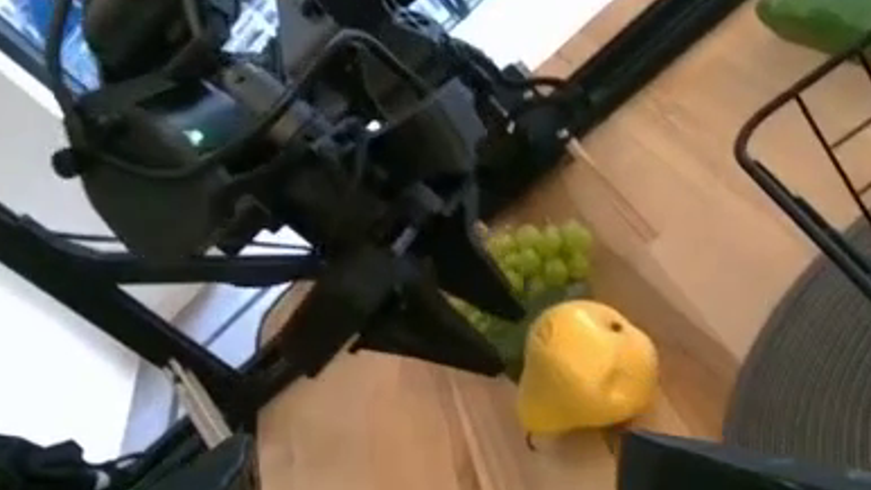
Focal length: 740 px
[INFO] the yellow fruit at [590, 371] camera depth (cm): 42
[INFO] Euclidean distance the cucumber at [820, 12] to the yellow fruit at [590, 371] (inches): 11
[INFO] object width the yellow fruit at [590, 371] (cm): 8
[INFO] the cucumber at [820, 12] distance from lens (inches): 19
